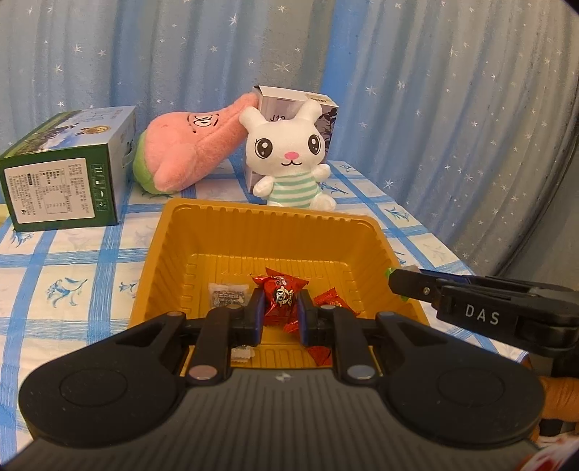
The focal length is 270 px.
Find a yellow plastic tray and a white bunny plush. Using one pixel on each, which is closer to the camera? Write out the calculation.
Yellow plastic tray: at (203, 242), depth ≈ 32.7 cm
White bunny plush: at (286, 151), depth ≈ 37.3 cm
Depths: 32.7 < 37.3
Closer to the camera: yellow plastic tray
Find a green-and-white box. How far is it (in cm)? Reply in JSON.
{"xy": [65, 175], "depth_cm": 27.4}
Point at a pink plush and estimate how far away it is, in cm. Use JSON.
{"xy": [181, 146], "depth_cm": 38.4}
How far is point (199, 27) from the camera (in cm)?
49.3
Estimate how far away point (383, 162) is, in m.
0.73
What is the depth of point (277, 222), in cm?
33.0
